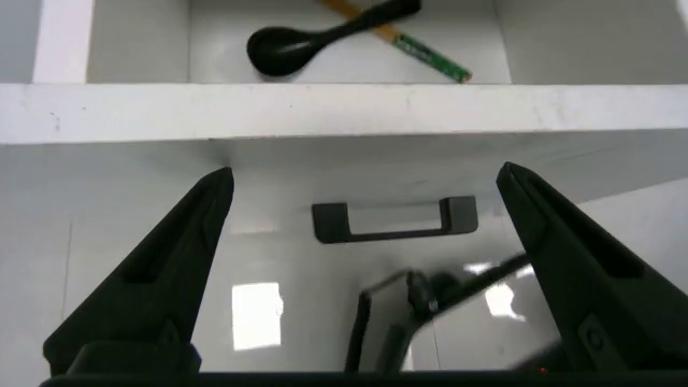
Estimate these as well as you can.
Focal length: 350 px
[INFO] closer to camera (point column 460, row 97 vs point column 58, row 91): point column 58, row 91
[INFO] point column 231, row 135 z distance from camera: 10.1 cm
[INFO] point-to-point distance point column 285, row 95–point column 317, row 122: 1.3 cm
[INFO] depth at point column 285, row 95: 10.5 cm
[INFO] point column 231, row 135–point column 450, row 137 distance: 6.8 cm
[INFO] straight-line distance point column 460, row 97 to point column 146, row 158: 10.5 cm
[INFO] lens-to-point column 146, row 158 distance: 11.1 cm
